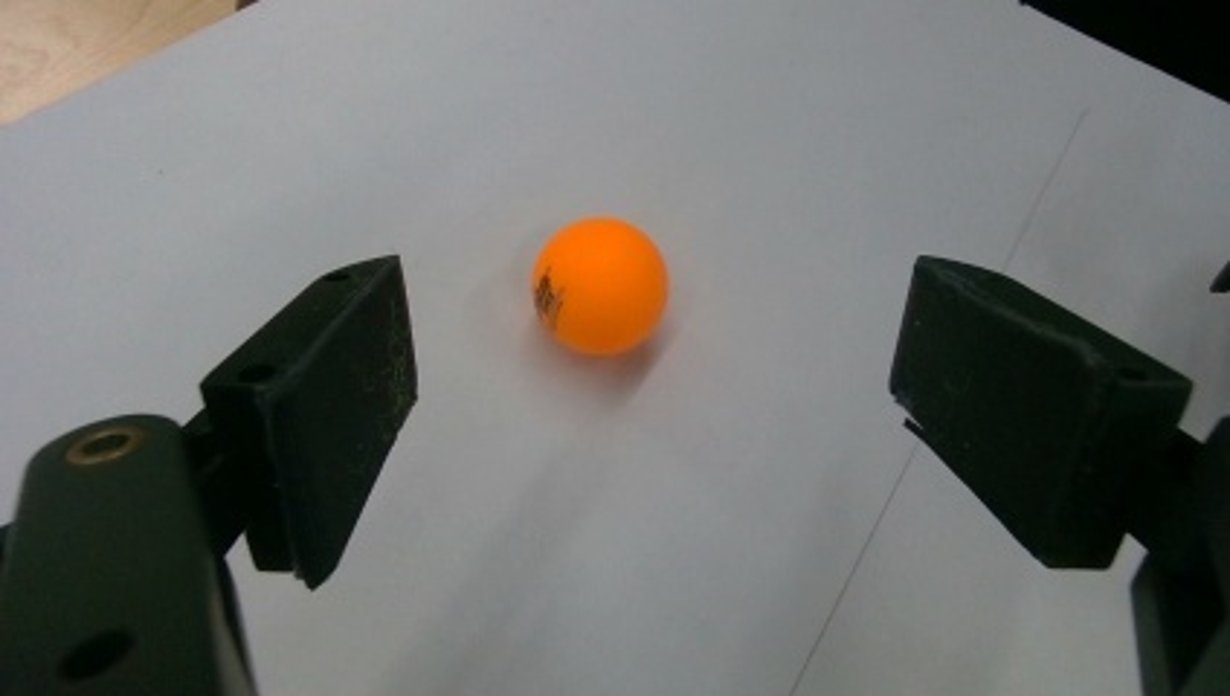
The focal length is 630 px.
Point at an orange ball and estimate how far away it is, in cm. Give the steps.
Location: (599, 268)
Endpoints: (539, 317), (658, 257)
Span in pixels = √((658 - 539)² + (317 - 257)²) = 133 px
True span ≈ 3.7 cm
Depth = focal length × true span / span in pixels = 630 × 3.7 / 133 = 17.5 cm
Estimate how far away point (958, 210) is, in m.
0.25
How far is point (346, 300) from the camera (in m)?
0.09
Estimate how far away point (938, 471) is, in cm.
19.6
